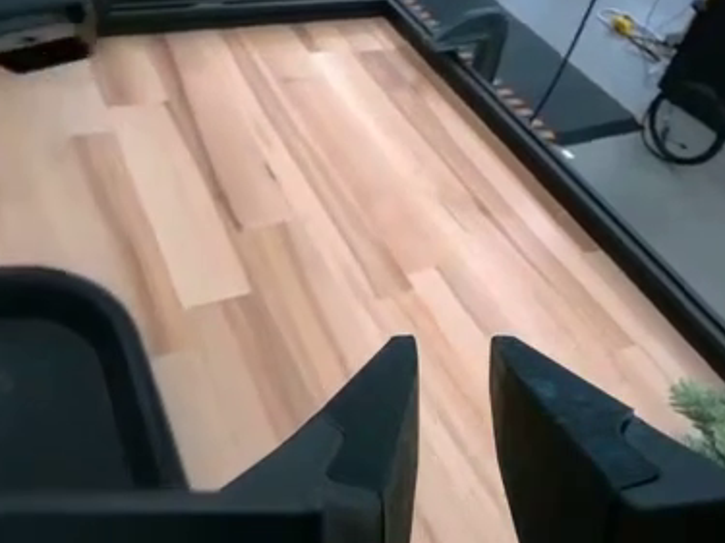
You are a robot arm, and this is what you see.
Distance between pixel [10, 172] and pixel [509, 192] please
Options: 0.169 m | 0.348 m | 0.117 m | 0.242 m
0.348 m
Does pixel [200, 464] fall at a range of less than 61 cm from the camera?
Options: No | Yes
Yes
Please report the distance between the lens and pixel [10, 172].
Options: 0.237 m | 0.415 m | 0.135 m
0.415 m
